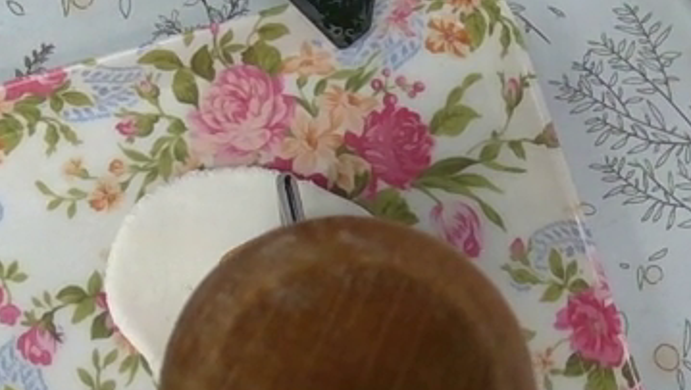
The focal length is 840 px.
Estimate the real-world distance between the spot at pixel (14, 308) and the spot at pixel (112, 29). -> 9.3 cm
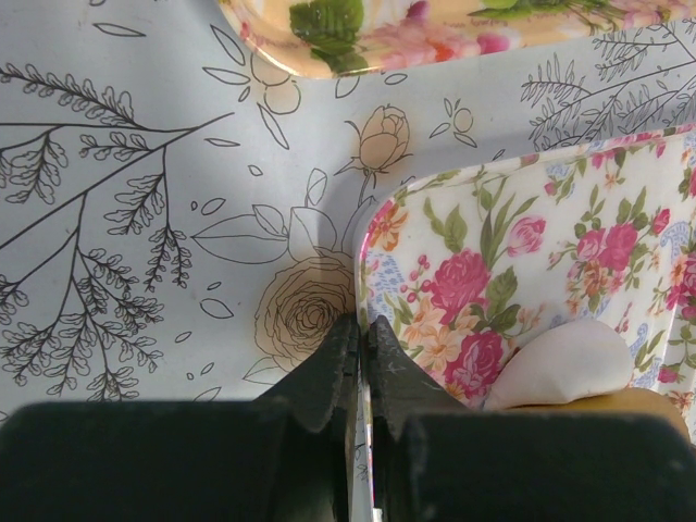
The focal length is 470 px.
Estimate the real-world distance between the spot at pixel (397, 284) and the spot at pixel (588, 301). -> 10.7 cm
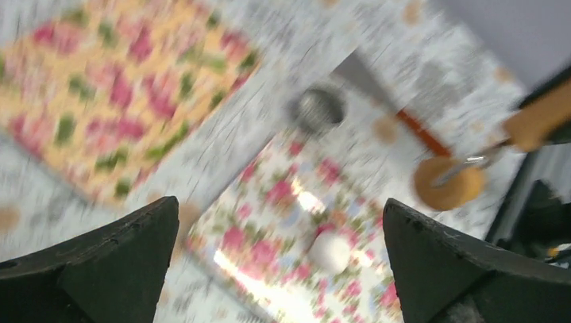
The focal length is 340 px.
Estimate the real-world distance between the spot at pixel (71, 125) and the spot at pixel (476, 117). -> 66.0 cm
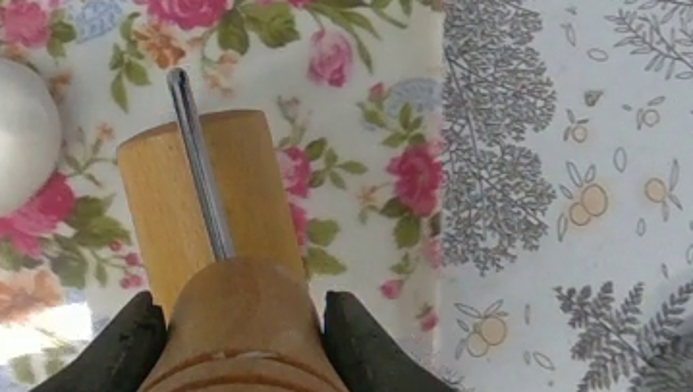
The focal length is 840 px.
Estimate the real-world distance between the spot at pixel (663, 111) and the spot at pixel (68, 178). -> 21.4 cm
